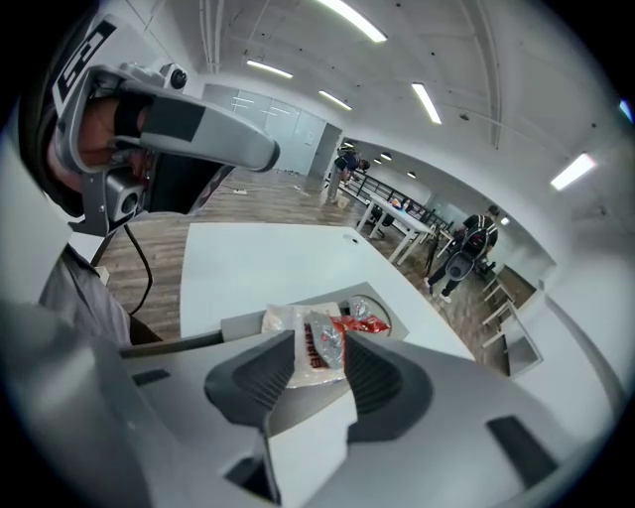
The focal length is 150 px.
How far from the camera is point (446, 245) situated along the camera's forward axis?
357.2 centimetres

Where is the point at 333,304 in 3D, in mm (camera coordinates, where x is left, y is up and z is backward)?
(-19, -59, -184)

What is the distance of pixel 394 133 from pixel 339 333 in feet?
18.462

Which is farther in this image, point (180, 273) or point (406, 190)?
point (406, 190)

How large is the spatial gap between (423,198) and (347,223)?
3363 millimetres

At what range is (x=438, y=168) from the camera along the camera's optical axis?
116.83 inches

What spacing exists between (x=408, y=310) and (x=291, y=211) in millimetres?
2346

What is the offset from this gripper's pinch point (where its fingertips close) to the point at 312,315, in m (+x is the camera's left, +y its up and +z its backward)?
(0.000, -0.009, -0.049)

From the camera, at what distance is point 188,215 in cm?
137.4

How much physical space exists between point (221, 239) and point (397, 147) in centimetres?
536.4

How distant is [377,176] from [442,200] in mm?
2511

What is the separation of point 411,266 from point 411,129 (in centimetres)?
399.9

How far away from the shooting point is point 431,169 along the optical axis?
3.662m

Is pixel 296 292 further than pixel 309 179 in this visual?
No

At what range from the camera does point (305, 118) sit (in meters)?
3.906

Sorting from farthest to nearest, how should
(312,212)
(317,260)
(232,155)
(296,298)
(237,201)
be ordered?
(312,212)
(237,201)
(317,260)
(296,298)
(232,155)

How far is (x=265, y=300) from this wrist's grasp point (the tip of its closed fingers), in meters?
0.157

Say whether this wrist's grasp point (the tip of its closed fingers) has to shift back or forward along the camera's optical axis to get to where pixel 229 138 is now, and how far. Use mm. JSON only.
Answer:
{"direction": "back", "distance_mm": 42}

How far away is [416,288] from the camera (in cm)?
195.3

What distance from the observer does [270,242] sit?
0.360m

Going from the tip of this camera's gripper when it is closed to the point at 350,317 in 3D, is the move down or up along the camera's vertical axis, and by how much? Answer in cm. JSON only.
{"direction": "down", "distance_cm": 2.4}

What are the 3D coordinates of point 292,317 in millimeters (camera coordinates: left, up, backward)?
(27, -62, -148)

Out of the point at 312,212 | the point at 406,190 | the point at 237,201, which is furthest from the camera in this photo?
the point at 406,190

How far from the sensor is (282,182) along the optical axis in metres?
3.566

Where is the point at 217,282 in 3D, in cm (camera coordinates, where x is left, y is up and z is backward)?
(17.1, -4.2, -22.6)

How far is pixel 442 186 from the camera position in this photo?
3618mm
